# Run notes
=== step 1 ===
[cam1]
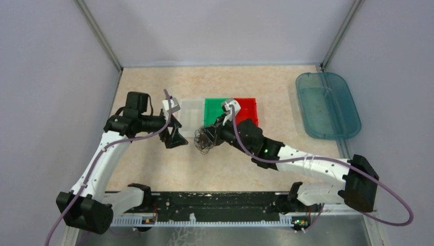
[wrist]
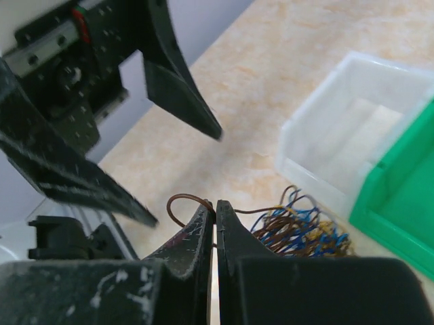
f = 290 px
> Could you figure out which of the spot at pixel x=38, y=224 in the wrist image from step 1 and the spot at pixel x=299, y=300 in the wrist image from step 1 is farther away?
the spot at pixel x=38, y=224 in the wrist image from step 1
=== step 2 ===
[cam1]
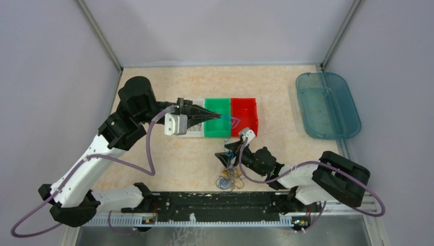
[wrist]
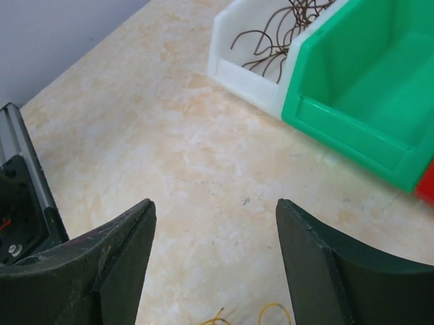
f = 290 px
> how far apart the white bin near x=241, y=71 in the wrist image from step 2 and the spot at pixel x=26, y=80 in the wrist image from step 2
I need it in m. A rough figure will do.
0.52 meters
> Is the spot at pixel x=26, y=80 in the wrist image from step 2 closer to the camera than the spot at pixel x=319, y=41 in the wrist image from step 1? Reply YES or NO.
NO
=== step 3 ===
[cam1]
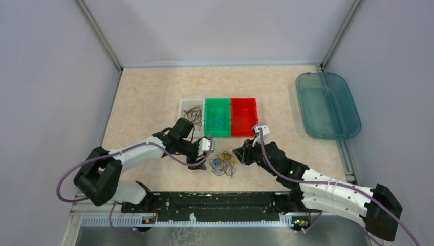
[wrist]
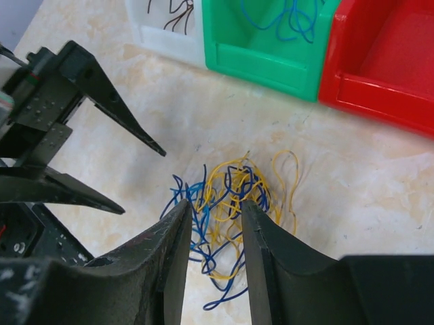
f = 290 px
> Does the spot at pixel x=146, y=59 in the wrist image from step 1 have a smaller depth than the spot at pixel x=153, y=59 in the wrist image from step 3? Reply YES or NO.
YES
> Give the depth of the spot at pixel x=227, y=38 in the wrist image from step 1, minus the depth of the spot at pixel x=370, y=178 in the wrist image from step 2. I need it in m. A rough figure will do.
0.43 meters
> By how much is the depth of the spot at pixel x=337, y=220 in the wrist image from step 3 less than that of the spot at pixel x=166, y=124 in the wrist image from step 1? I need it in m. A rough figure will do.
0.38 meters
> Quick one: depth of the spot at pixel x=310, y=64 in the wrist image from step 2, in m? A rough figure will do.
0.23 meters
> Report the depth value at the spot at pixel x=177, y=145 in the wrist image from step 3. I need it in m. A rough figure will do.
0.33 meters
